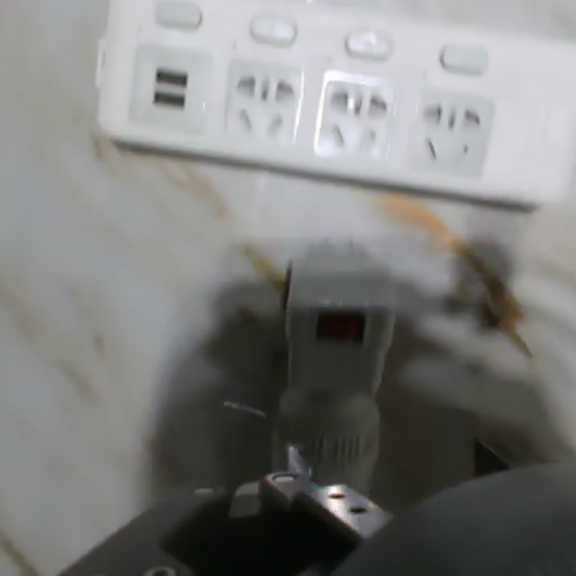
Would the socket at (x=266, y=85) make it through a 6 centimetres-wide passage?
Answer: yes
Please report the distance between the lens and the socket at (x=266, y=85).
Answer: 31.7 centimetres
